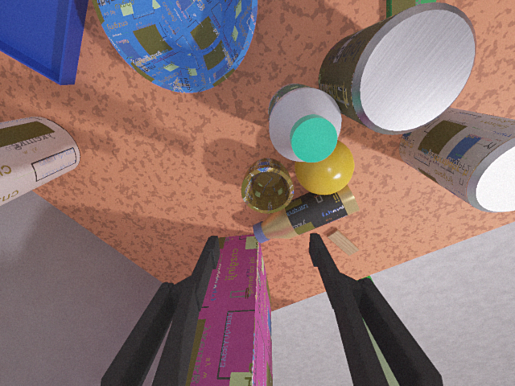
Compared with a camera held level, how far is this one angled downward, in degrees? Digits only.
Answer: 60
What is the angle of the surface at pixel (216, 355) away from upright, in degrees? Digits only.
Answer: 0
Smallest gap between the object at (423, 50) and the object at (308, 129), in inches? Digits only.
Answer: 0.2
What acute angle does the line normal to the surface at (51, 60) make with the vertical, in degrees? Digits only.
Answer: 0
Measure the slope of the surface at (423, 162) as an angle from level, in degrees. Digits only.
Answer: 90
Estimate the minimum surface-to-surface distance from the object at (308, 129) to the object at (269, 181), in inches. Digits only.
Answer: 1.0
